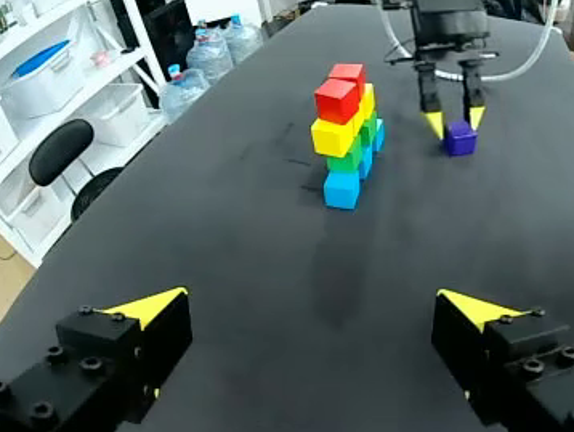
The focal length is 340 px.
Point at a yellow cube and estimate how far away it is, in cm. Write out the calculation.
Location: (332, 138)
Endpoints: (313, 138), (355, 136)
Apparent span = √((355 − 313)² + (138 − 136)²) = 42 px
Physical span ≈ 4.1 cm
Depth = focal length × physical span / apparent span = 340 × 4.1 / 42 = 33.2 cm
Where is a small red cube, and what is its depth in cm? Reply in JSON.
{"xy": [343, 71], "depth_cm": 33.0}
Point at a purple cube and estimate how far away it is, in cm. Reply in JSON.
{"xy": [460, 138], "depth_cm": 36.7}
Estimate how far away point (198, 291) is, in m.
0.308
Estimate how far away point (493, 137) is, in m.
0.400
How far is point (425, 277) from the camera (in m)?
0.283
